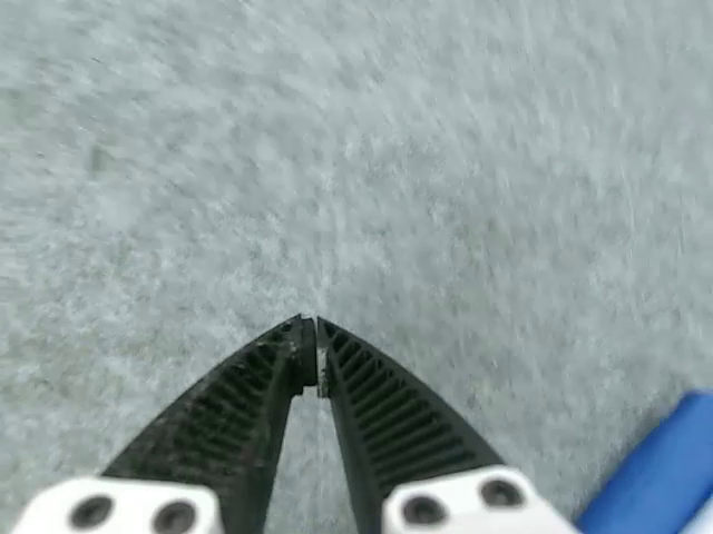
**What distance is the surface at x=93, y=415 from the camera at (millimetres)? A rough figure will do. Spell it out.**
one hundred eighty-one millimetres

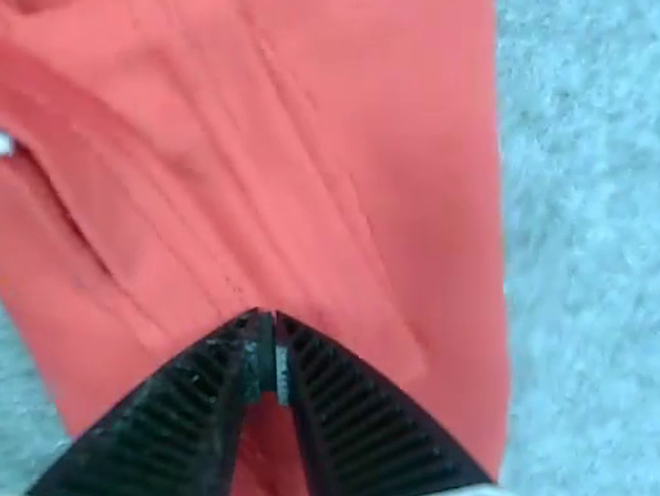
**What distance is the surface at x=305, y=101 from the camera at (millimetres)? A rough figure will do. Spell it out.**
one hundred thirty-three millimetres

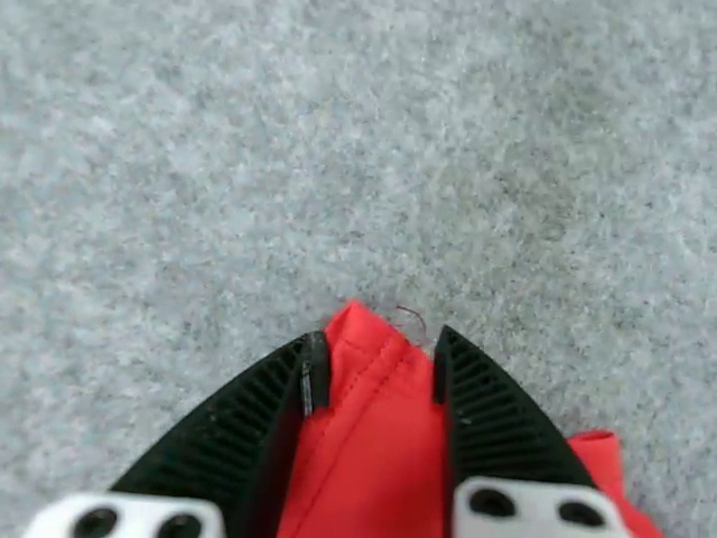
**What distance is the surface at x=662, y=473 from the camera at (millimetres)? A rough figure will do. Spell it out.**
one hundred fifty millimetres

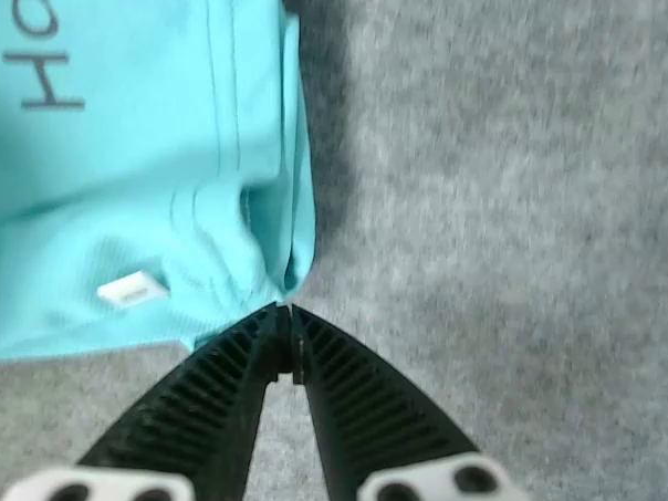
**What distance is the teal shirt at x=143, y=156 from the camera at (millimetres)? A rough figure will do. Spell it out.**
one hundred sixty millimetres

